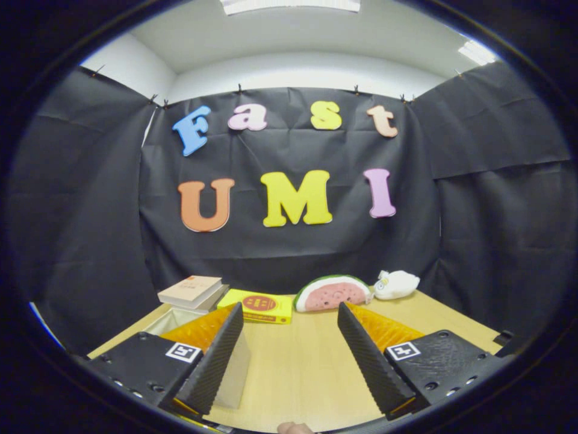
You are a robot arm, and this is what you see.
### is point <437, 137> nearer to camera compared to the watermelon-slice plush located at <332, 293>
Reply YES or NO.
NO.

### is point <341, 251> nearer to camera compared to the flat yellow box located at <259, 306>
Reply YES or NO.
NO.

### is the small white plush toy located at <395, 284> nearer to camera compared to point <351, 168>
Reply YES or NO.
YES.

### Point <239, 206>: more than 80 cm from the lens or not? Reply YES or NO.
YES.

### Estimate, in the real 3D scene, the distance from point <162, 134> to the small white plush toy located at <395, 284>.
170 cm.

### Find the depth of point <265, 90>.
106 cm.

